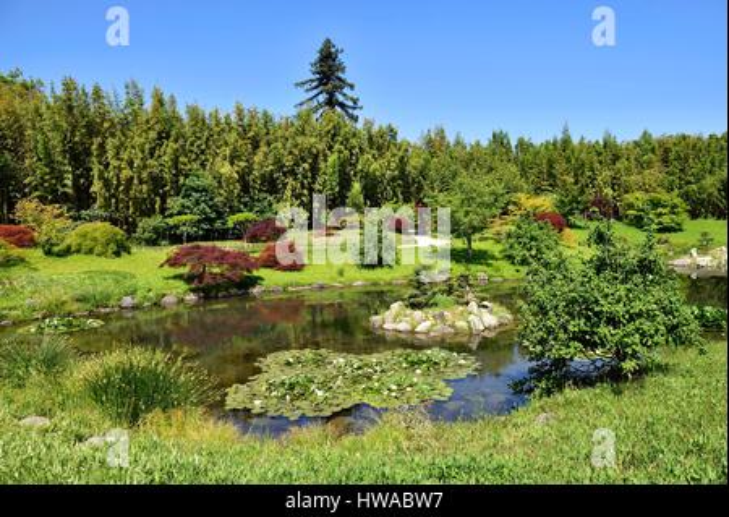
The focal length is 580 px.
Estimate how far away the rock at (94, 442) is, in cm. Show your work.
Endpoints: (84, 441), (105, 441)
Physical size ≈ 24.1 cm
Apparent size = 105 - 84 = 21 px
Distance from the camera = focal length * physical size / apparent size = 580 * 24.1 / 21 = 665.6 cm
